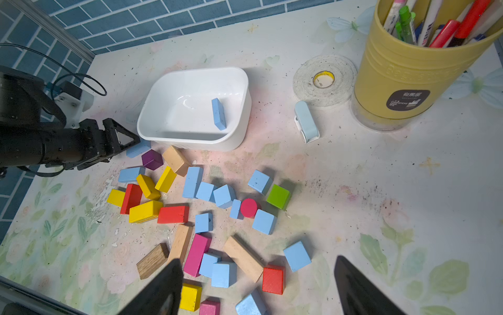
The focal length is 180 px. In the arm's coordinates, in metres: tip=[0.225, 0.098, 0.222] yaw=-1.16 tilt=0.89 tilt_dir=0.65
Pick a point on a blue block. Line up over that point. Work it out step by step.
Blue block: pixel (296, 254)
Spot straight below the gripper: (290, 250)
Offset right in the picture ≈ 0.008 m
Offset up in the picture ≈ -0.004 m
Picture right, in the arm's axes = (cos(yaw), sin(yaw)) = (cos(-1.16), sin(-1.16)) = (0.399, -0.917)
Picture up, in the arm's axes = (-sin(yaw), cos(yaw)) = (0.917, 0.399)
Move = offset right · picture right + offset up · picture up = 0.008 · (0.399, -0.917) + (-0.004) · (0.917, 0.399) = (0.000, -0.009) m
Goal = tip + move = (0.225, 0.098) + (0.000, -0.009) = (0.225, 0.089) m
Distance to move = √(0.000² + (-0.009)²) = 0.009 m
Lined up to begin with (within 0.02 m)? 0.009 < 0.02, so yes
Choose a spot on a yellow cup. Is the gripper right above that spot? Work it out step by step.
Yellow cup: pixel (406, 74)
Spot straight below the gripper: (290, 250)
Offset right in the picture ≈ 0.152 m
Offset up in the picture ≈ 0.175 m
Picture right, in the arm's axes = (cos(yaw), sin(yaw)) = (cos(-1.16), sin(-1.16)) = (0.399, -0.917)
Picture up, in the arm's axes = (-sin(yaw), cos(yaw)) = (0.917, 0.399)
Move = offset right · picture right + offset up · picture up = 0.152 · (0.399, -0.917) + 0.175 · (0.917, 0.399) = (0.221, -0.070) m
Goal = tip + move = (0.225, 0.098) + (0.221, -0.070) = (0.446, 0.028) m
Distance to move = √(0.221² + (-0.070)²) = 0.232 m
Lined up (within 0.02 m)? 0.232 ≥ 0.02, so no
